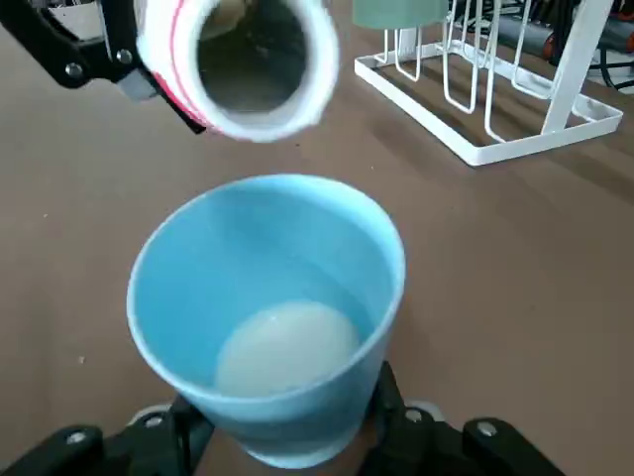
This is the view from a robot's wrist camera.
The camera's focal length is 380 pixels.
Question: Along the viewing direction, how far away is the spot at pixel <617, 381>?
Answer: 0.153 m

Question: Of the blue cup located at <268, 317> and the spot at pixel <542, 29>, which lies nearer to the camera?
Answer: The blue cup located at <268, 317>

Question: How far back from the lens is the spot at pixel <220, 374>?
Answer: 0.144 m

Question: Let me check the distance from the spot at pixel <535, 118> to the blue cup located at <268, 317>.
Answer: 0.289 m

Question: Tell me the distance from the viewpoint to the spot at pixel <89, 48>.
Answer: 0.141 m

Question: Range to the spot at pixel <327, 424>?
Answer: 0.106 m

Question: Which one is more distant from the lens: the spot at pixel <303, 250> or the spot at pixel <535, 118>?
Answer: The spot at pixel <535, 118>

